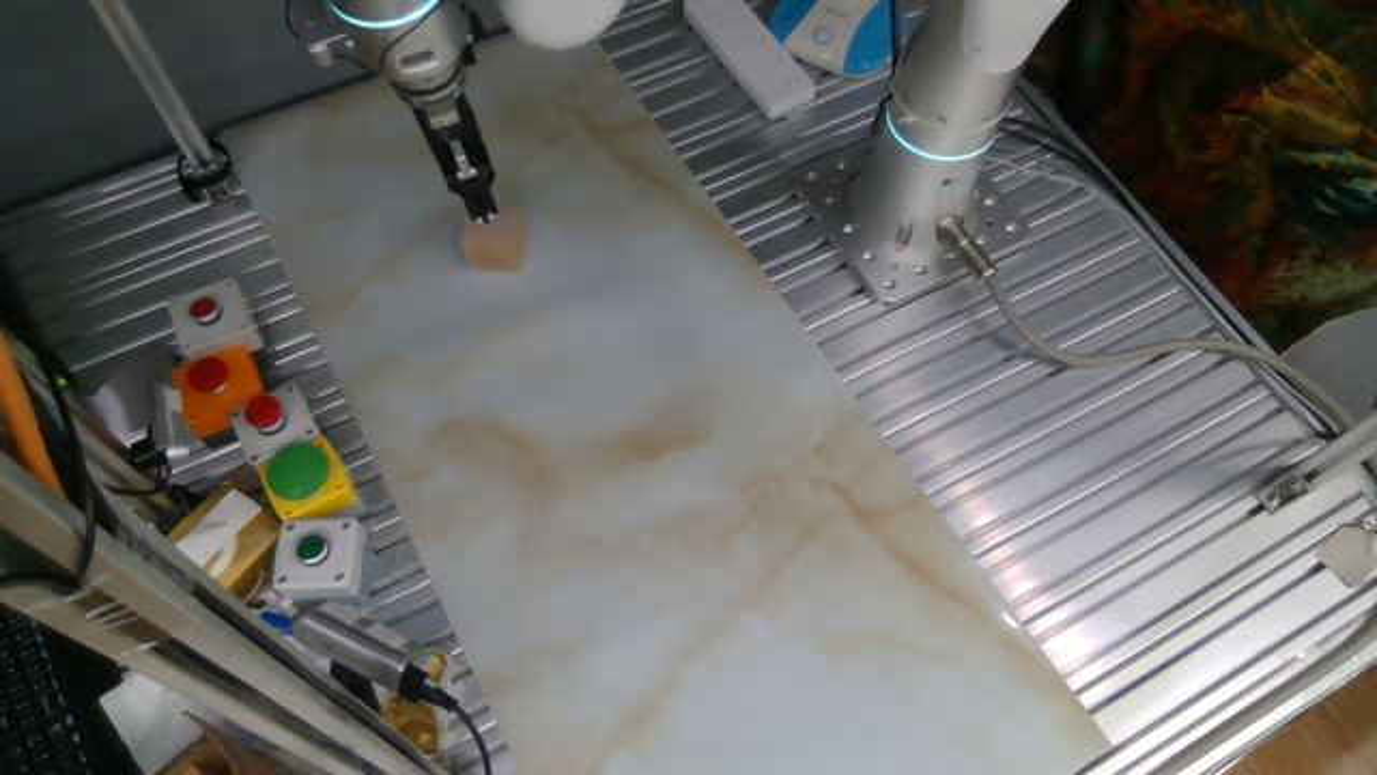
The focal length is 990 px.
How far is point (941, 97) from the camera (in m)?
1.010
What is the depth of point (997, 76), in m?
0.984
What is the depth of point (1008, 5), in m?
0.889
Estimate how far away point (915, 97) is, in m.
1.031
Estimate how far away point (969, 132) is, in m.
1.050
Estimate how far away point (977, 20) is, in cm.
90.1
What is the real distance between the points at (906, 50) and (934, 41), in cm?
5.4
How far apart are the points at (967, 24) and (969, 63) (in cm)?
5.5
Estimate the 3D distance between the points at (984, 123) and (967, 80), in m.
0.080
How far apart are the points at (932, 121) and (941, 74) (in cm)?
6.2
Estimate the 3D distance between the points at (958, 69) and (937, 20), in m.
0.052
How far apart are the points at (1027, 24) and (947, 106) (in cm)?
11.6
